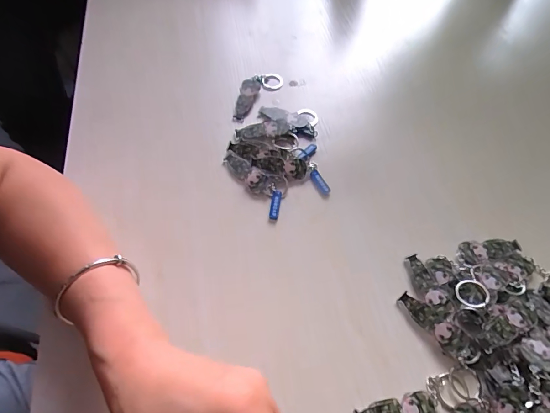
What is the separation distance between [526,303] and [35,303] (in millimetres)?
1198

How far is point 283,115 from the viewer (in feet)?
1.30

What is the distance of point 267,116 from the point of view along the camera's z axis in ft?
1.31

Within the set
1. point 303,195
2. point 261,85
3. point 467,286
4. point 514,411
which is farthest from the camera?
point 261,85

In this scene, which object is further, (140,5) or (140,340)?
(140,5)

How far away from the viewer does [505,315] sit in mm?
285

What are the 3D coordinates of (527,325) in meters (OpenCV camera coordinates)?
(0.201, 0.095, 0.280)

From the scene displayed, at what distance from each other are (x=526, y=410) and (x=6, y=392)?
494 millimetres

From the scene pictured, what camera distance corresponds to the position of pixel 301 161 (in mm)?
361

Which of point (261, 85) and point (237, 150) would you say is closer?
point (237, 150)

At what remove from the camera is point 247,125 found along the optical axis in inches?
15.55

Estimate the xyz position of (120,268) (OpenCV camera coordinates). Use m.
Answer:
(-0.107, 0.043, 0.245)

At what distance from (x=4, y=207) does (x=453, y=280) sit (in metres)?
0.36

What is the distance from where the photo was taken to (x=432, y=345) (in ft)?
0.93

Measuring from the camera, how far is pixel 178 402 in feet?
0.56

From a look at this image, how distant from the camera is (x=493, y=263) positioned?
1.037ft

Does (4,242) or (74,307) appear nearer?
(74,307)

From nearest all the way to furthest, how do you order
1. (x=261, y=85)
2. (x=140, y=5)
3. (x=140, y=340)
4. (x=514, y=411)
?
(x=140, y=340)
(x=514, y=411)
(x=261, y=85)
(x=140, y=5)

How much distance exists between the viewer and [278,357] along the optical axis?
0.28 metres

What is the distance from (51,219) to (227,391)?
6.89 inches

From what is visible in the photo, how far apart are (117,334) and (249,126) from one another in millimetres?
258

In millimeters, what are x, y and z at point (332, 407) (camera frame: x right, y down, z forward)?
(42, 148, 260)

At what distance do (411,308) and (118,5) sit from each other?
23.29 inches
